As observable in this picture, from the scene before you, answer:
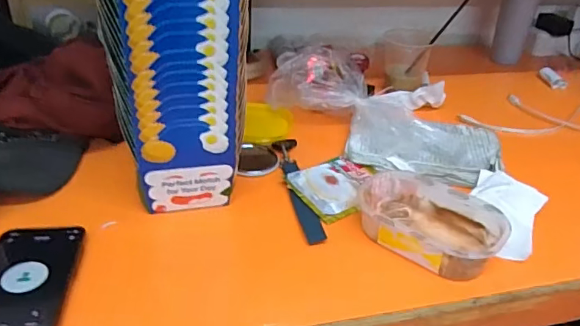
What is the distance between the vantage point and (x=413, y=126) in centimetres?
68.5

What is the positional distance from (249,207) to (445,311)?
0.803 ft

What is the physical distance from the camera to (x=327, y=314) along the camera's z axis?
589 millimetres

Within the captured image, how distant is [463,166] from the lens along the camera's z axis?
0.630 m

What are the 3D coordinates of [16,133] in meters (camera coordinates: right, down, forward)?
(-0.329, -0.036, 0.583)

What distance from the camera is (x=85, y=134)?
2.003 feet

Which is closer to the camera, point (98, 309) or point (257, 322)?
point (98, 309)

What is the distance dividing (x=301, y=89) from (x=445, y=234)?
28.8 centimetres

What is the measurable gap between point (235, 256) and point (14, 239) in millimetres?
235

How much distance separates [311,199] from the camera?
22.08 inches

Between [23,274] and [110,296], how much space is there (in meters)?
0.105

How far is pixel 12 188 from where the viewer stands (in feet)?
1.757

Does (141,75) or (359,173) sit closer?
(141,75)

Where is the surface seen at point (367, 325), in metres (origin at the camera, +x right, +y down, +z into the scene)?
(0.070, 0.147, 0.437)

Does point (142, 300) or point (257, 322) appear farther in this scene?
point (257, 322)

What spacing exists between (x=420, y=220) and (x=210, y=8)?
325mm

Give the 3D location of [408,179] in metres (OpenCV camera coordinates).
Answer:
(0.137, 0.019, 0.558)

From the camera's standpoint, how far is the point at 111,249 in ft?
1.661

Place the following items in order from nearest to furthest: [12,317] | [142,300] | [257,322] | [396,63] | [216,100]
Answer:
[12,317] → [216,100] → [142,300] → [257,322] → [396,63]

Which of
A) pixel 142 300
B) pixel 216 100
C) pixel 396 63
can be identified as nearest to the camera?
pixel 216 100

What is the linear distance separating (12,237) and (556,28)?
1.087 meters

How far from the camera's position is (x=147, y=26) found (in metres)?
0.398

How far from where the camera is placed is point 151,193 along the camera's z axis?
1.668 feet
